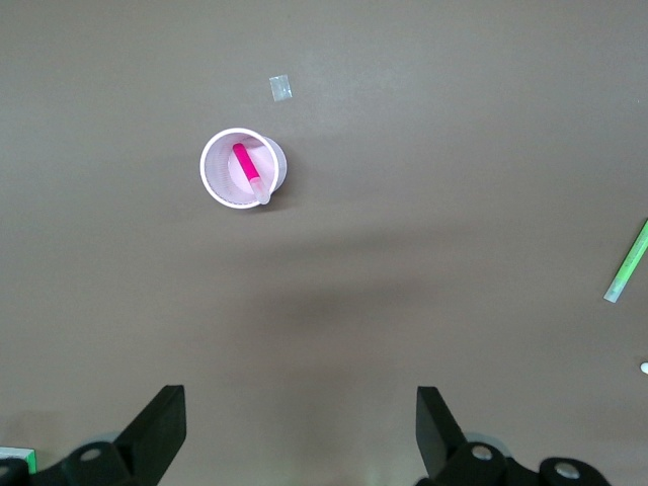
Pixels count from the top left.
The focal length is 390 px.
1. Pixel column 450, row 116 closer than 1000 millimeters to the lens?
Yes.
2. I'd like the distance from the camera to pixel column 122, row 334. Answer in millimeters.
Around 602 millimeters.
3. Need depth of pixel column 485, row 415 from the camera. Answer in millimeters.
Around 619 millimeters.
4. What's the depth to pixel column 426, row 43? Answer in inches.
Around 19.5 inches.
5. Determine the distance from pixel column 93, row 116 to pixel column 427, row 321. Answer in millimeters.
Around 551 millimeters.
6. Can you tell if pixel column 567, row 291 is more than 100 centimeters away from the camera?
No.
